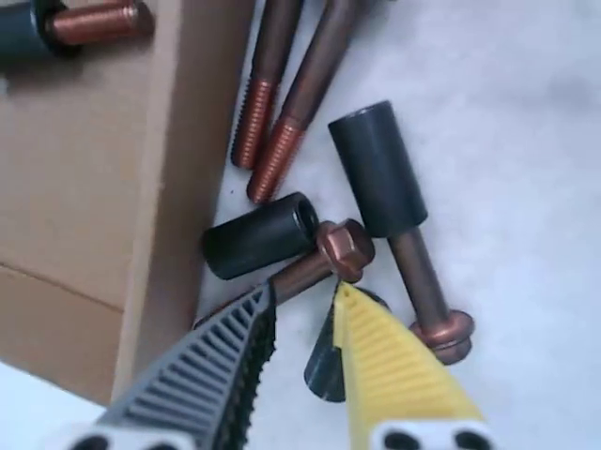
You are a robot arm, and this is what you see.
line length the cardboard box seen at (174,159) to the loose sleeve seen at (258,236):
4 centimetres
depth to the loose sleeve seen at (258,236):
14 centimetres
the point at (182,50) observed depth:
10 centimetres
